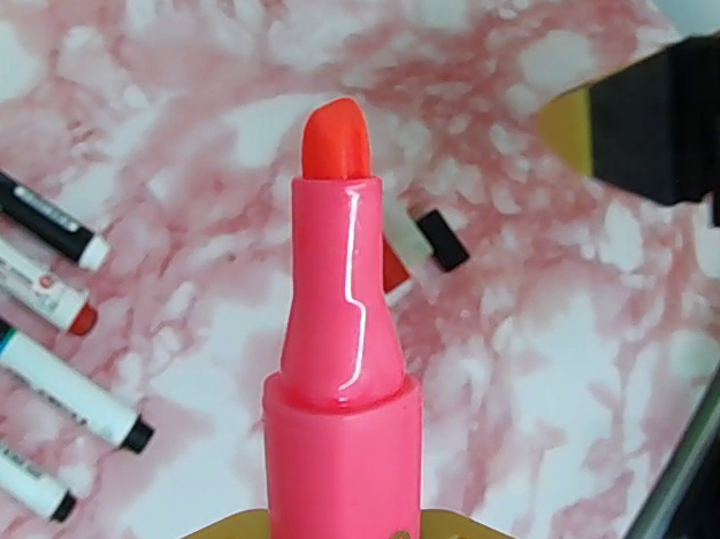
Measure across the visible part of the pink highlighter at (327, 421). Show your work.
Actual span ≈ 1.5 cm
Opposite edges: (263, 421), (422, 421)
Span in the image = 422 - 263 = 159 px
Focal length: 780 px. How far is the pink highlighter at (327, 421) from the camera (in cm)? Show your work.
Distance from the camera = focal length * actual span / span in the image = 780 * 1.5 / 159 = 7.4 cm
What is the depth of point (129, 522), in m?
0.262
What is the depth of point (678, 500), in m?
0.382
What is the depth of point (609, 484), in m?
0.366
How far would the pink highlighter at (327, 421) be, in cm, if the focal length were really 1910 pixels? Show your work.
Distance from the camera = focal length * actual span / span in the image = 1910 * 1.5 / 159 = 18.0 cm
